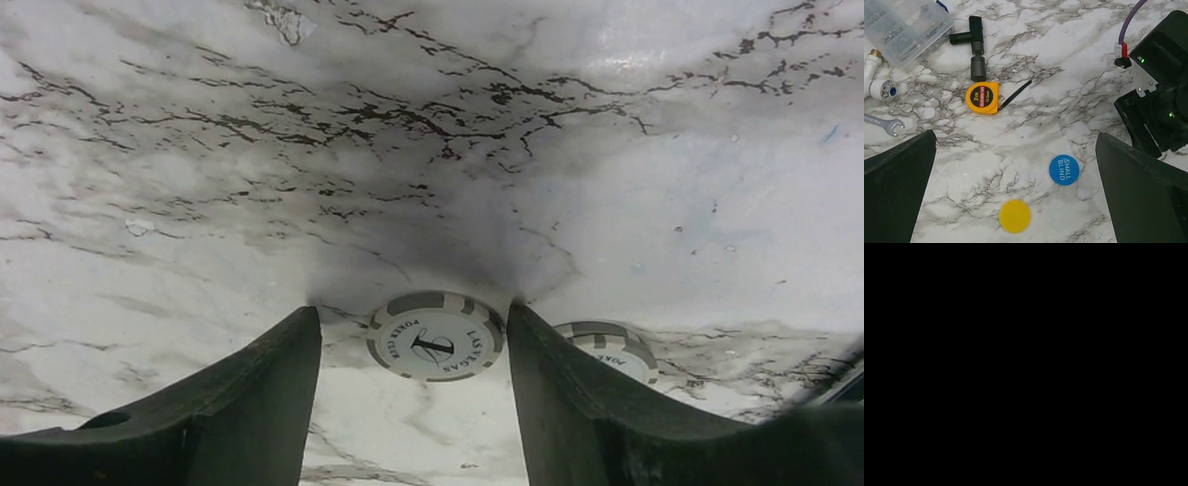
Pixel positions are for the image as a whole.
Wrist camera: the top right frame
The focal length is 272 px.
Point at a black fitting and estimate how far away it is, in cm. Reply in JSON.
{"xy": [974, 40], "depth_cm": 49.9}
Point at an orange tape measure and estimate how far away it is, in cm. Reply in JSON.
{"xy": [982, 97], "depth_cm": 46.6}
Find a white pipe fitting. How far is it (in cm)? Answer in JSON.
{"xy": [867, 79], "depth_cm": 47.2}
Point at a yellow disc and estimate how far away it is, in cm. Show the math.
Pixel: (1014, 216)
Endpoints: (998, 216), (1030, 216)
Apparent size = 1030 − 998 = 32 px
Physical size ≈ 4.9 cm
Distance from the camera = focal length × physical size / apparent size = 272 × 4.9 / 32 = 41.7 cm
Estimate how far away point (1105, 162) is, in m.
0.132
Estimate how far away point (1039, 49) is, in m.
0.518
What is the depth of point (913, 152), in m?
0.123
